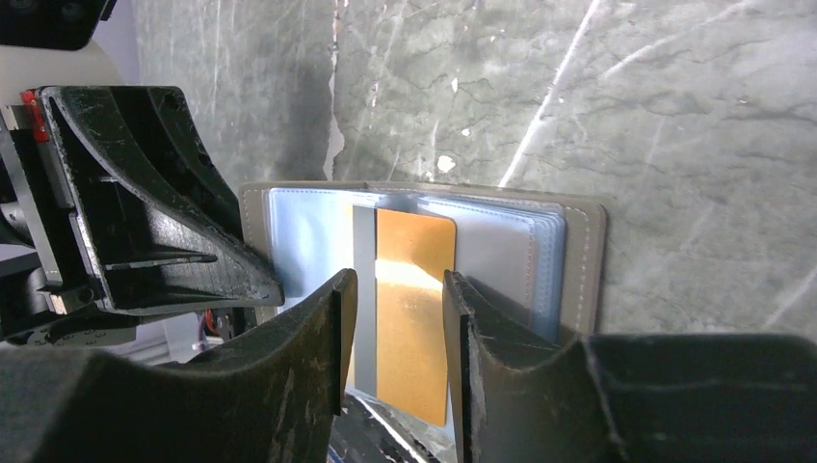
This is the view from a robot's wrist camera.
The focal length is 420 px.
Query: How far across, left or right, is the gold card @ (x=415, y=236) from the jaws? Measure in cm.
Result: 0.5 cm right
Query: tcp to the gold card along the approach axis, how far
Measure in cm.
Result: 1.7 cm
